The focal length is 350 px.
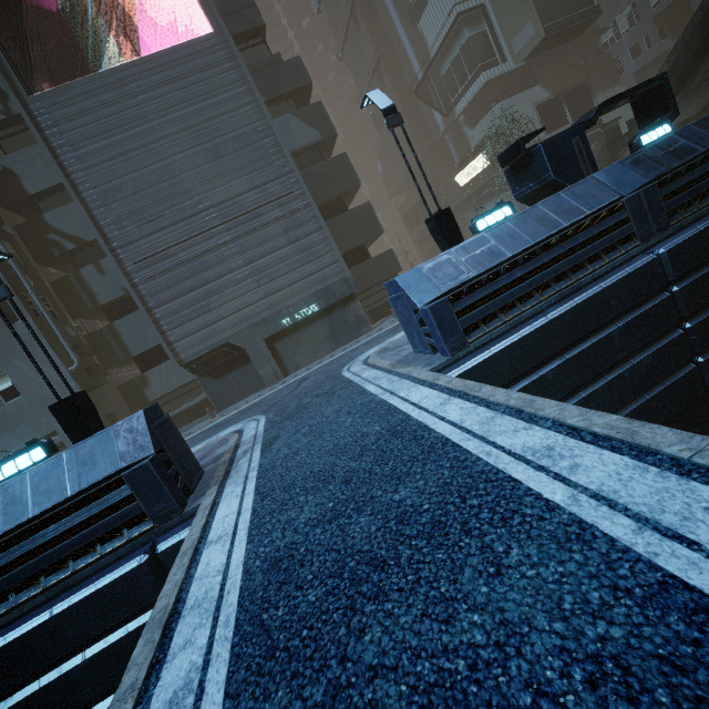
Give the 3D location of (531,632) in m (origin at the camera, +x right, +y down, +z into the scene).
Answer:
(0.98, 1.53, 1.96)

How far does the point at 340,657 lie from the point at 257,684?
0.66m

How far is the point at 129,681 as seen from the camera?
309cm

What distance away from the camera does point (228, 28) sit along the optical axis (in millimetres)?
18703

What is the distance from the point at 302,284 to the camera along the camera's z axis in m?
17.3

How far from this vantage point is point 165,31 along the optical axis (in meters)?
32.6

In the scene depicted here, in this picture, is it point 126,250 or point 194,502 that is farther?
point 126,250

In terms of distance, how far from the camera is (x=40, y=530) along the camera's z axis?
626 centimetres

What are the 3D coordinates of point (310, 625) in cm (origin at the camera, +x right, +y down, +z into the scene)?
(-34, 209, 273)

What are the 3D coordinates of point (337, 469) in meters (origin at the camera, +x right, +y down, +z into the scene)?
(-0.25, 1.64, 5.09)

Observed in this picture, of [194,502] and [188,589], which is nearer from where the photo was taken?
[188,589]

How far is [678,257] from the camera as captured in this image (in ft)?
26.5

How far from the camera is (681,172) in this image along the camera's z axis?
28.3 ft

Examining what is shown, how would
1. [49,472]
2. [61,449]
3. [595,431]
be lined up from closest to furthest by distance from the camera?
1. [595,431]
2. [49,472]
3. [61,449]

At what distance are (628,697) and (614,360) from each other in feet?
26.0

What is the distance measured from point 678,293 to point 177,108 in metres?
19.5

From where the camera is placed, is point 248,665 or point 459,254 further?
point 459,254

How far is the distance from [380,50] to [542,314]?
42.7 meters

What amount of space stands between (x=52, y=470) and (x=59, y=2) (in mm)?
42529

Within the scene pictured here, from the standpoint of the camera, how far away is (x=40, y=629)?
5.75 meters

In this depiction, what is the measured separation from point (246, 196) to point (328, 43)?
8289cm

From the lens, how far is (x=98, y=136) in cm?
1514

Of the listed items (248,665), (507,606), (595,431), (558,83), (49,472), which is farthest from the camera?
(558,83)
